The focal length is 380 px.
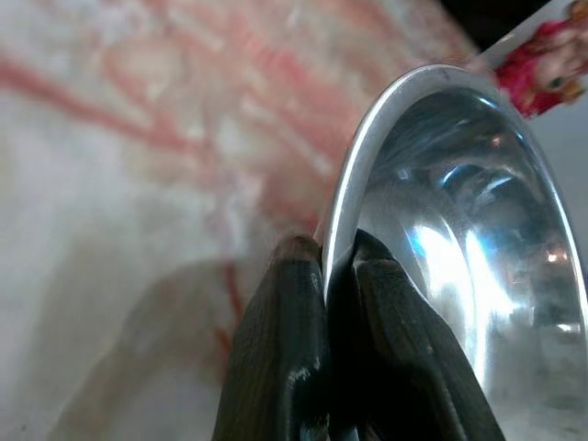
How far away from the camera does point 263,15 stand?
0.28 m

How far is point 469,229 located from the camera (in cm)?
18.5

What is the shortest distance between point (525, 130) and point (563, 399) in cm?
12.3

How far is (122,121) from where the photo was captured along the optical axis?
0.16m

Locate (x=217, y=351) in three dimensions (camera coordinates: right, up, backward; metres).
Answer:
(-0.030, -0.050, -0.142)

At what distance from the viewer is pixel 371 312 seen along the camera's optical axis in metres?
0.07

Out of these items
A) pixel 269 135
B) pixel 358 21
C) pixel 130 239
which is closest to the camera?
pixel 130 239

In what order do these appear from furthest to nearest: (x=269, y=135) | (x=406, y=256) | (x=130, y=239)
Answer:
(x=269, y=135) → (x=406, y=256) → (x=130, y=239)

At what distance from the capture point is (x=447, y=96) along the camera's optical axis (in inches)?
4.92

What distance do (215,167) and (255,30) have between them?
0.440 feet

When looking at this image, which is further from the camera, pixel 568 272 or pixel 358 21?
pixel 358 21

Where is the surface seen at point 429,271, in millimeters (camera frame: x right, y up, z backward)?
(62, -23, -173)

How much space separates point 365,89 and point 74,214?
0.28 metres

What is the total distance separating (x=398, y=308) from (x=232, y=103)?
0.18 metres

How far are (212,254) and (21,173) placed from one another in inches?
2.89

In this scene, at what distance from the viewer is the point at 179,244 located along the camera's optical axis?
0.494ft

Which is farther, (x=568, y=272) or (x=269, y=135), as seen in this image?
(x=269, y=135)

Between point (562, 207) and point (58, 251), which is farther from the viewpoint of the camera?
point (562, 207)

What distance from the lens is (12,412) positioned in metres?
0.10

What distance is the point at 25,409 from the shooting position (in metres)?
0.10

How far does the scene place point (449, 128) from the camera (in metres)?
0.15

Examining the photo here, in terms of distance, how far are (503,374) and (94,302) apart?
184 millimetres

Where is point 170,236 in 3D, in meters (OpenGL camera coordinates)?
(-0.051, -0.006, -0.150)
